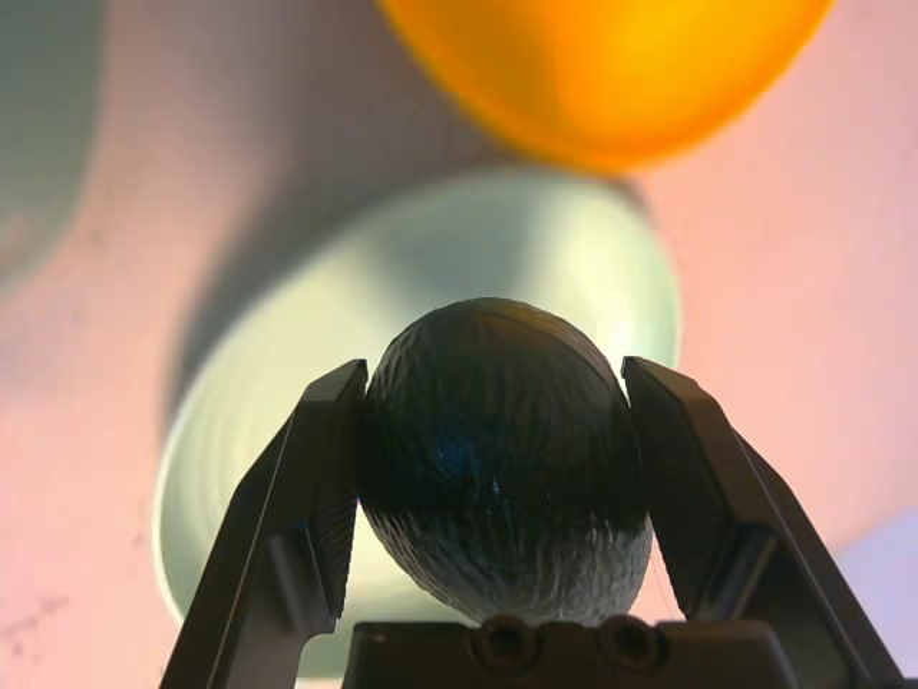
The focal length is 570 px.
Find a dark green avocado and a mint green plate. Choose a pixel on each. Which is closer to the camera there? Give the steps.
Dark green avocado: at (498, 460), depth ≈ 9.2 cm
Mint green plate: at (286, 375), depth ≈ 17.0 cm
Depths: 9.2 < 17.0
Closer to the camera: dark green avocado
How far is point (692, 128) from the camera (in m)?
0.187
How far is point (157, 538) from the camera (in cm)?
17.2
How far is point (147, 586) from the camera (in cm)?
17.8
